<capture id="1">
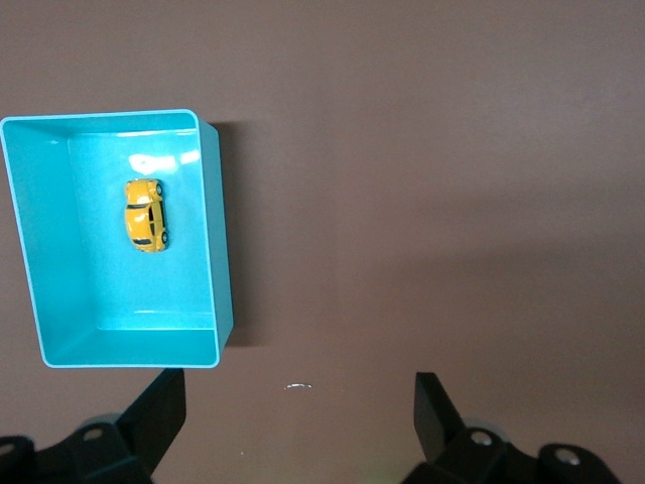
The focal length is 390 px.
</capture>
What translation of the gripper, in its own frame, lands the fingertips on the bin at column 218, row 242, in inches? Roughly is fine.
left: 5, then up: 1, then forward: 15

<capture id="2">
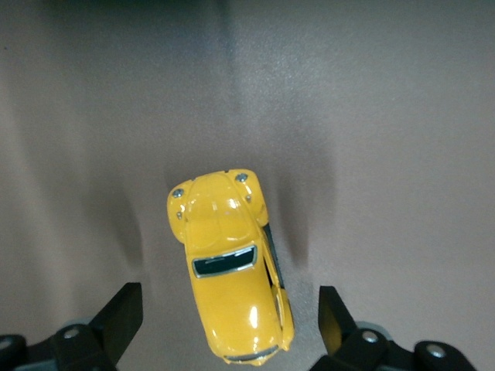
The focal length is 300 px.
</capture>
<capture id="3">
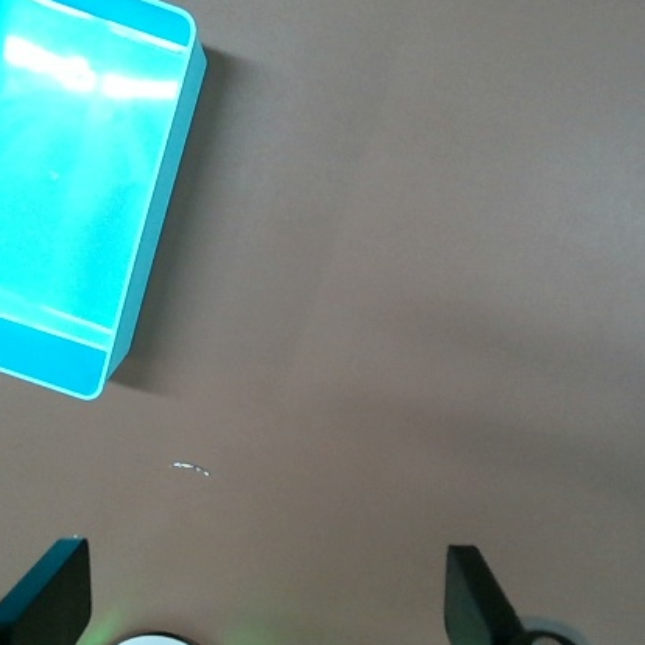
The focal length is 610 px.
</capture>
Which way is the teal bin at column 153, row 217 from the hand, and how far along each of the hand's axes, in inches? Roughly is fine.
left: 5, then up: 6, then forward: 15

